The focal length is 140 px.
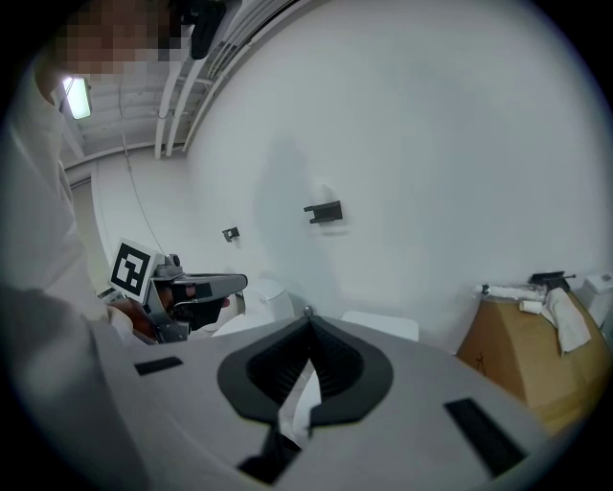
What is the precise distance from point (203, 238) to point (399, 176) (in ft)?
8.533

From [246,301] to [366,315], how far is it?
0.896 meters

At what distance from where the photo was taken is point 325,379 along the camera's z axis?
8.1 centimetres

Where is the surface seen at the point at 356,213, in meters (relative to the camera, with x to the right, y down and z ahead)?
(0.219, -0.176, 0.681)

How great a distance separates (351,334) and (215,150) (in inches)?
71.30

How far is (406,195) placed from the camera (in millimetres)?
527

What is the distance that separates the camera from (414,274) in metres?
0.621

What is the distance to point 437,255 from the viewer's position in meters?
0.532

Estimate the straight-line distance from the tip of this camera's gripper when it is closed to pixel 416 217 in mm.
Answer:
653

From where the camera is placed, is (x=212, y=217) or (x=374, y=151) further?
(x=212, y=217)

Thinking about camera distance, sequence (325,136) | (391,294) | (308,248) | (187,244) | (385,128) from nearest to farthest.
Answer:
(385,128)
(325,136)
(391,294)
(308,248)
(187,244)

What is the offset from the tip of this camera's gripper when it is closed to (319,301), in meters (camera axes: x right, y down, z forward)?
(0.062, 0.339, 0.945)

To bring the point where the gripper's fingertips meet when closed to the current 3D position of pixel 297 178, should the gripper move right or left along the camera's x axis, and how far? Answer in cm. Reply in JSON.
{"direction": "left", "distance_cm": 7.8}

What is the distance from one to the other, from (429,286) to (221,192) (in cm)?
182.9

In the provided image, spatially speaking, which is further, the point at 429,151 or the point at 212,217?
the point at 212,217

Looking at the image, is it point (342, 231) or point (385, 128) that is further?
point (342, 231)

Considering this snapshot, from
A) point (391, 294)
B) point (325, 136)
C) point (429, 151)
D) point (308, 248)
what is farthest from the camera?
point (308, 248)

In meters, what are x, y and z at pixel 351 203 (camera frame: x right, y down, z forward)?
(0.191, -0.223, 0.679)

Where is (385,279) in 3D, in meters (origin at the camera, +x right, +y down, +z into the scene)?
(0.388, 0.160, 0.712)

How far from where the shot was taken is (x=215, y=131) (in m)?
1.051

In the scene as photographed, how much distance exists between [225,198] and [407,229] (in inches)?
60.24

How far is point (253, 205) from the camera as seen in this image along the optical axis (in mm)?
1077

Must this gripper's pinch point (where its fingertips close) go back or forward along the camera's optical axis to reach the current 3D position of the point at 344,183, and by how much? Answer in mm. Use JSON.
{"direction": "forward", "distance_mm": 552}

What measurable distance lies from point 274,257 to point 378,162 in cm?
96.5

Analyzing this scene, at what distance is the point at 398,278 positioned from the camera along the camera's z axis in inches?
26.41

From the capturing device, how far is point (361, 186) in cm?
61.9

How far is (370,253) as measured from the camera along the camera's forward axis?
71.6cm
